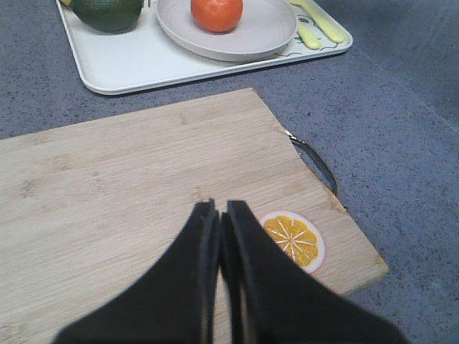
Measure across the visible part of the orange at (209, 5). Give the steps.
Physical span ≈ 6.8 cm
Edges: (191, 5), (242, 5)
Apparent span = 242 − 191 = 51 px
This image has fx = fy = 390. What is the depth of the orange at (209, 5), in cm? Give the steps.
Depth = focal length × physical span ÷ apparent span = 390 × 6.8 ÷ 51 = 52.0 cm
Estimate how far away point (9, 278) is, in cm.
27.4
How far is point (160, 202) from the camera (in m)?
0.33
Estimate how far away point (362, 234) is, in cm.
33.4
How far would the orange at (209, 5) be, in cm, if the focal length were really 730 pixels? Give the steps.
Depth = focal length × physical span ÷ apparent span = 730 × 6.8 ÷ 51 = 97.3 cm
